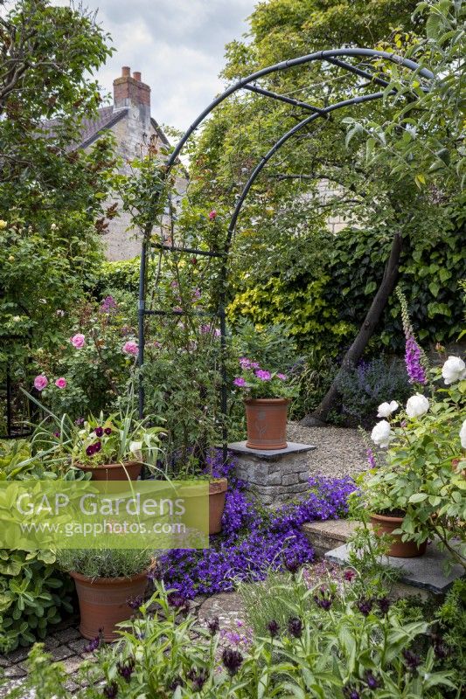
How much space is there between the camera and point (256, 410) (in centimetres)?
381

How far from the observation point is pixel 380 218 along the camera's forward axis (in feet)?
15.8

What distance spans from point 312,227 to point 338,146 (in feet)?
3.15

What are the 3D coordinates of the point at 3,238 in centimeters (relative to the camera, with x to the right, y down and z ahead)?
(-172, -83, 445)

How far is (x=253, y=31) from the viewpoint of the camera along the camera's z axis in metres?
8.38

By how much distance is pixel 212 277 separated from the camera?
3.75m

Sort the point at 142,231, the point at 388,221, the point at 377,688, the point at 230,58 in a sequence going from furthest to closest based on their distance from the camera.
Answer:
1. the point at 230,58
2. the point at 388,221
3. the point at 142,231
4. the point at 377,688

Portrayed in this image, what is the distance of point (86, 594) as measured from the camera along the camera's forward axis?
2.54 metres

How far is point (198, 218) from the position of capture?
11.8 feet

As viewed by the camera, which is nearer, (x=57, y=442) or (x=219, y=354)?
(x=57, y=442)

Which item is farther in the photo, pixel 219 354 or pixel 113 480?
pixel 219 354

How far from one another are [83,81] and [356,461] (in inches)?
154

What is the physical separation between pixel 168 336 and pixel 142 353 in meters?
0.18

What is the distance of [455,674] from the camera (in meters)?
1.79

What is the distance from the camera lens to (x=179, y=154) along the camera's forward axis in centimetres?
371

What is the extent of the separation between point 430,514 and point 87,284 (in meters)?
3.96

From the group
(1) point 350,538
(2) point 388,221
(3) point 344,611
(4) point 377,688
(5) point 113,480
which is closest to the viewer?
(4) point 377,688

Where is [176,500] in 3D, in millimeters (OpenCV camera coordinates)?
(-305, 810, 3199)

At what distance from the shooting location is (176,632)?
167cm

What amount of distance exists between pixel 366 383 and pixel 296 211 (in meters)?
1.87

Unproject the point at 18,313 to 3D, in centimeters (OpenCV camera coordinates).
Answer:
(-163, -28, 452)

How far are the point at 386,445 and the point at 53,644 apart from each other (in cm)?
163

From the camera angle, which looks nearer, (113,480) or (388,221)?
(113,480)
